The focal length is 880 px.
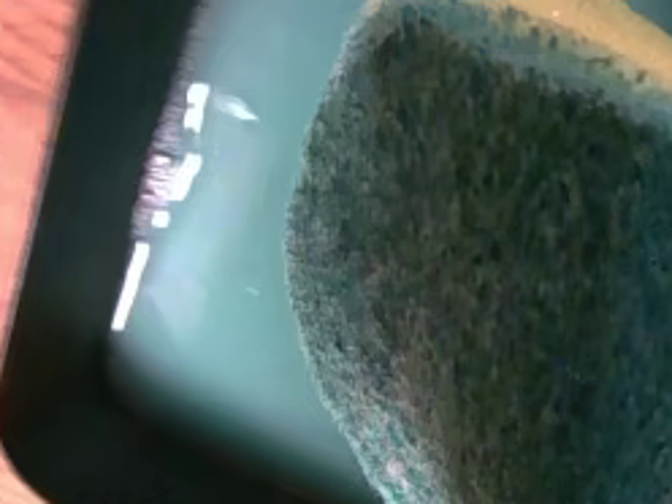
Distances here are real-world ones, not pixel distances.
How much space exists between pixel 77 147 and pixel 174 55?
0.030 m

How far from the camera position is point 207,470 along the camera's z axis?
257 mm

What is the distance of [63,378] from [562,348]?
18.9 cm

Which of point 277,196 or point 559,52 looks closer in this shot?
point 559,52

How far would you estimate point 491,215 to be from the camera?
0.246 ft

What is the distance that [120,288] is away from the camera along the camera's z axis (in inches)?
9.48

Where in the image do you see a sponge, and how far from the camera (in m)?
(578, 283), 0.072 m

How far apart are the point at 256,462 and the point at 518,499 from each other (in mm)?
183

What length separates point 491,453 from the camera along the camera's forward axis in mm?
77

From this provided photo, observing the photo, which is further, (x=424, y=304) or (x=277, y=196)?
(x=277, y=196)

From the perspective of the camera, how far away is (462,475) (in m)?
0.079

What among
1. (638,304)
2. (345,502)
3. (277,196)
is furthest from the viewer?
(345,502)

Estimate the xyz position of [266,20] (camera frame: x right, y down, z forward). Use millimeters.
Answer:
(-14, -51, 202)

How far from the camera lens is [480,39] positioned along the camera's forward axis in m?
0.075

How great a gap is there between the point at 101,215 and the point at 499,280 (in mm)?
156

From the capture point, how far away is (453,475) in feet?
0.260

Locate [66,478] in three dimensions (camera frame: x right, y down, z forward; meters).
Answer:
(-0.068, 0.059, 0.245)

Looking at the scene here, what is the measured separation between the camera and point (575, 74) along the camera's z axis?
7.2cm
